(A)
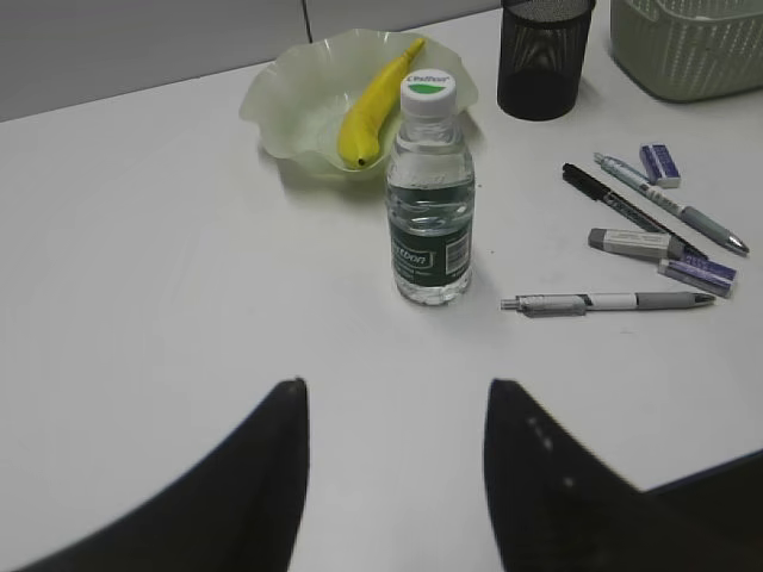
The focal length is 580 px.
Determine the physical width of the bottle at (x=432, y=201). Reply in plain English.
Roughly 2.1in.
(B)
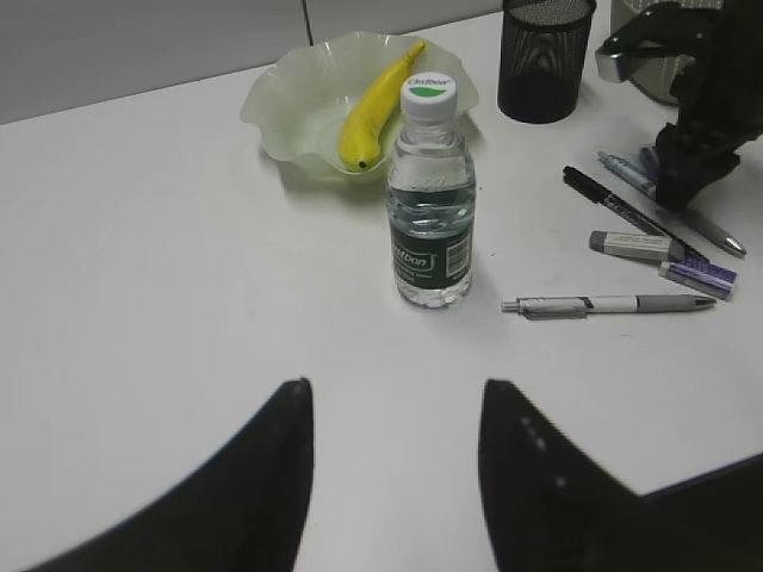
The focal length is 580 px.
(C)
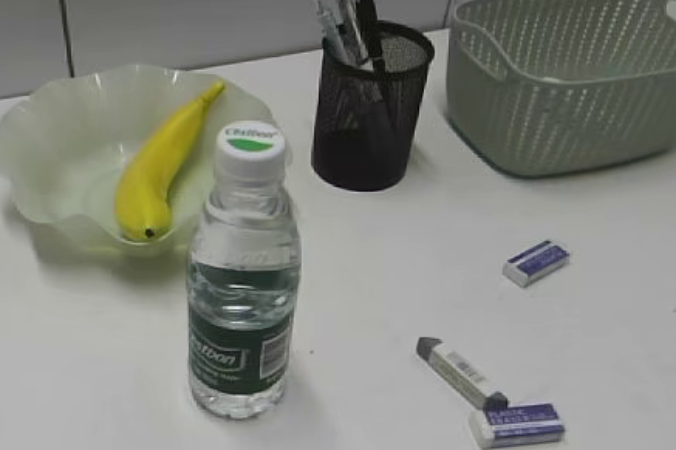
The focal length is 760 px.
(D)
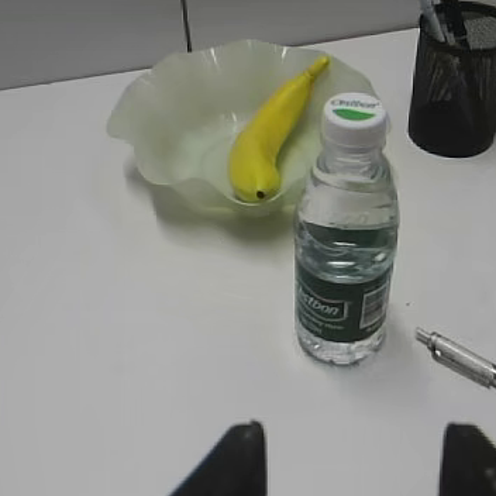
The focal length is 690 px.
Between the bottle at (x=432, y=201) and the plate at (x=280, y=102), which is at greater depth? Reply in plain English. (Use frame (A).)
The plate.
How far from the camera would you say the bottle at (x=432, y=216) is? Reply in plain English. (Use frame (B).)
I'd say 14.3in.
